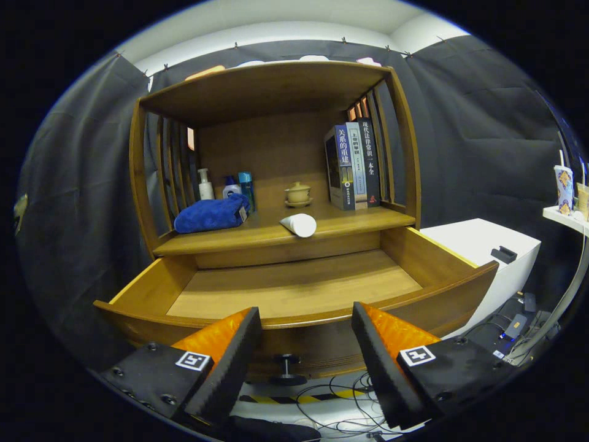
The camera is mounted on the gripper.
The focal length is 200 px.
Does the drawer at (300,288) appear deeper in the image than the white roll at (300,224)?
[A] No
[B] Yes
[B] Yes
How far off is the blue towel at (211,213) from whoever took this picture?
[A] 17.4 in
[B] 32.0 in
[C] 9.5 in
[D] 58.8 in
[A] 17.4 in
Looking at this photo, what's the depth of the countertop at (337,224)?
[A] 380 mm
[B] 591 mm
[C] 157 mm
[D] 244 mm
[A] 380 mm
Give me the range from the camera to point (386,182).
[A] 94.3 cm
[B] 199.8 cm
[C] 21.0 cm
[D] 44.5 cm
[D] 44.5 cm
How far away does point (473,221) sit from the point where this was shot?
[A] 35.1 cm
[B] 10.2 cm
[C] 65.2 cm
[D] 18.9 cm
[C] 65.2 cm
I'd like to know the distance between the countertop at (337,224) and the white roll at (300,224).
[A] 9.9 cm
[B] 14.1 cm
[A] 9.9 cm
